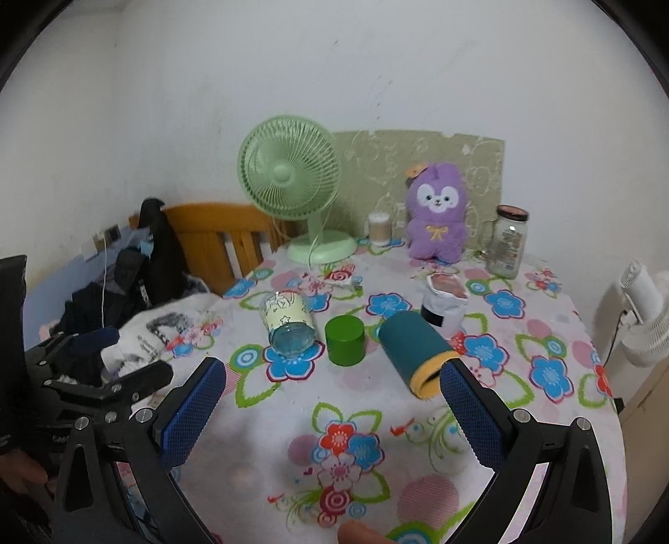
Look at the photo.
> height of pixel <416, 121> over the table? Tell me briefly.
It's 306 mm up.
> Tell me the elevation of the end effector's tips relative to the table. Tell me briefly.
The tips are 158 mm up.
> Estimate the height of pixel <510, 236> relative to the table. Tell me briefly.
Its height is 92 mm.
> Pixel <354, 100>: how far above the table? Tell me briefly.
It's 366 mm up.
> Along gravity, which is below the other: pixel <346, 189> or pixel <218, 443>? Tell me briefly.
It's pixel <218, 443>.
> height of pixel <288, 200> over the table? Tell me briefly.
It's 157 mm up.
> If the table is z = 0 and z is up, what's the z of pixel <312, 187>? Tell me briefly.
Its height is 178 mm.
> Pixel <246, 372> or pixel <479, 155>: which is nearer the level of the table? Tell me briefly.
Pixel <246, 372> is lower.
